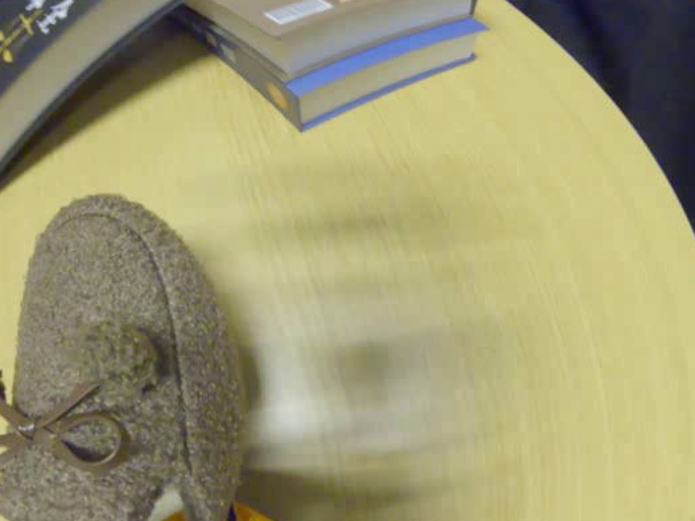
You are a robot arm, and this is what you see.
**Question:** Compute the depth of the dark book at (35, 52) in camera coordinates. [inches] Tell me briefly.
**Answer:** The dark book at (35, 52) is at a depth of 6.8 inches.

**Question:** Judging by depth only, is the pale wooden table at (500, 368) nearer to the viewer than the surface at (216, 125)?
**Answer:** Yep.

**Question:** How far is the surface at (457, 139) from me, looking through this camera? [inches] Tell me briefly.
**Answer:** The camera is separated from the surface at (457, 139) by 9.9 inches.

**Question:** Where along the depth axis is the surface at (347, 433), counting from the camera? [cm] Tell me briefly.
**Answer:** From where the picture was taken, the surface at (347, 433) is about 19.4 centimetres away.

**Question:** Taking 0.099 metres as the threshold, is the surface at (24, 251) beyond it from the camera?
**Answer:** Yep.

